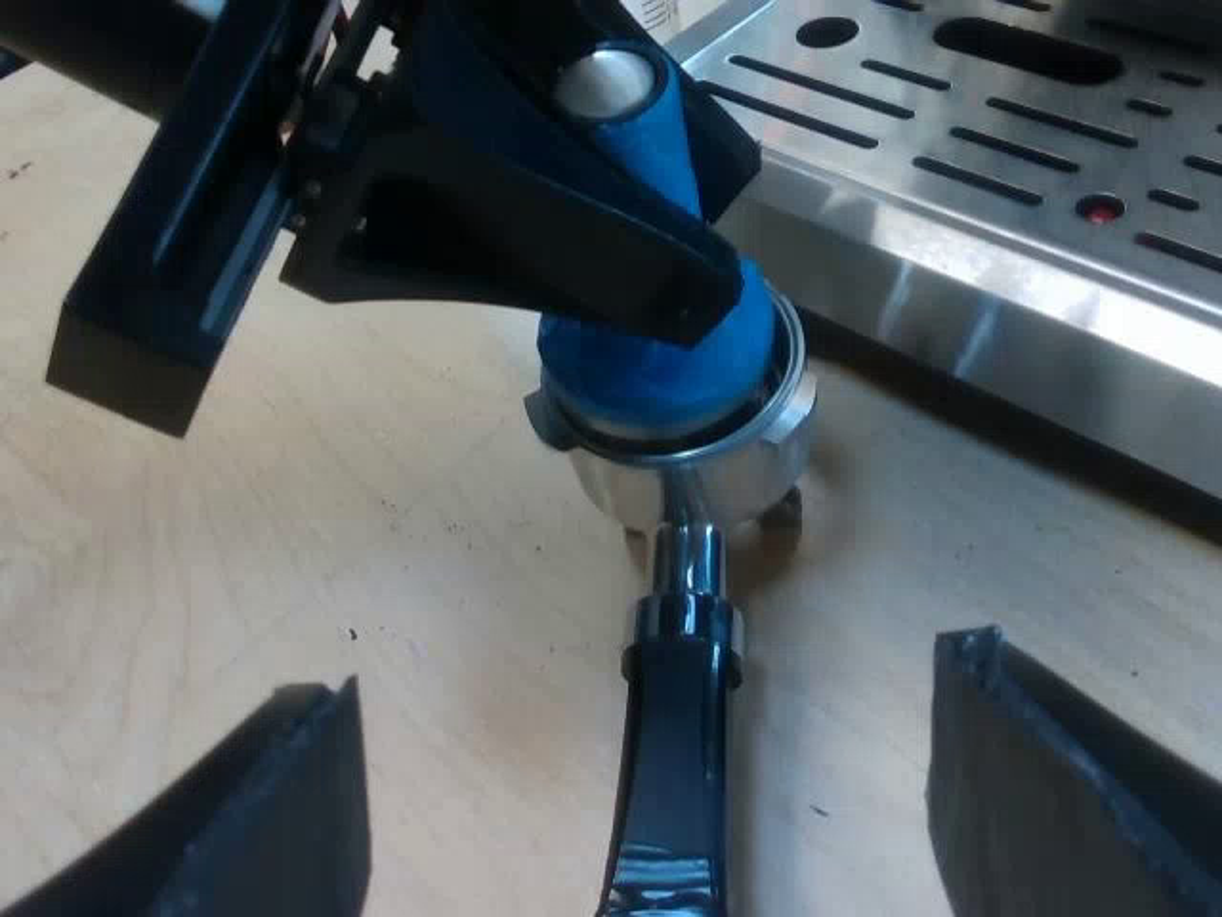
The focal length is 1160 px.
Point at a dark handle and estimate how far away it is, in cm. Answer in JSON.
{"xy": [669, 841], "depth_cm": 22.2}
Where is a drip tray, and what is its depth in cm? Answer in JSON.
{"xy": [986, 191], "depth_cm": 29.1}
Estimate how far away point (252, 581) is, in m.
0.328
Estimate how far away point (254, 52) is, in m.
0.163
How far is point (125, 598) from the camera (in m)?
0.332
